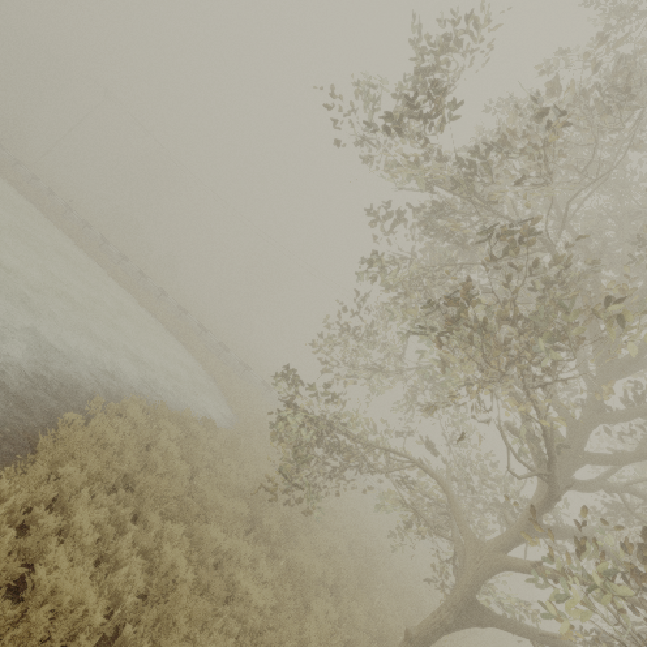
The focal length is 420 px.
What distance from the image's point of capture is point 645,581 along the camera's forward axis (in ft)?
15.1

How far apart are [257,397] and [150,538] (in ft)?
58.6

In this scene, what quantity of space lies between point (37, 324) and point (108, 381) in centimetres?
255

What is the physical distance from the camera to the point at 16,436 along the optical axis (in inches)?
265

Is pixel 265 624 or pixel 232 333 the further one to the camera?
pixel 232 333

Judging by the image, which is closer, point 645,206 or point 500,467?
point 645,206

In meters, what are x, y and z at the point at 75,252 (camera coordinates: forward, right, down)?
(24.62, -15.41, -4.44)

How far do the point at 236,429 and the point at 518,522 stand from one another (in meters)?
11.1

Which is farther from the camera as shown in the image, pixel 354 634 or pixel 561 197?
pixel 561 197

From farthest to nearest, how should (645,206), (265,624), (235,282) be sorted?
(235,282)
(645,206)
(265,624)

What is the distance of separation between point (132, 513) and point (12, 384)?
137 inches

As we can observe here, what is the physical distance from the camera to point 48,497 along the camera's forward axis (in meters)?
5.87

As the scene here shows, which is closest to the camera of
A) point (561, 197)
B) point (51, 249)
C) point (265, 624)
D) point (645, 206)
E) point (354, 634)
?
point (265, 624)

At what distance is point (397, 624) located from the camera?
11.9 metres

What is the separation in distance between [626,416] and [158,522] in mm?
8632

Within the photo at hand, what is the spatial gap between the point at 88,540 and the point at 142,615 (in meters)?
1.12

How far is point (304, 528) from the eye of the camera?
12.8 m

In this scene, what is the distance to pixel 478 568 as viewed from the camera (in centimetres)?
835

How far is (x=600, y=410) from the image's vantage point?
9.33m

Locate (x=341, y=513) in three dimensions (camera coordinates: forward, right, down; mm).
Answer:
(17003, 605, 7267)
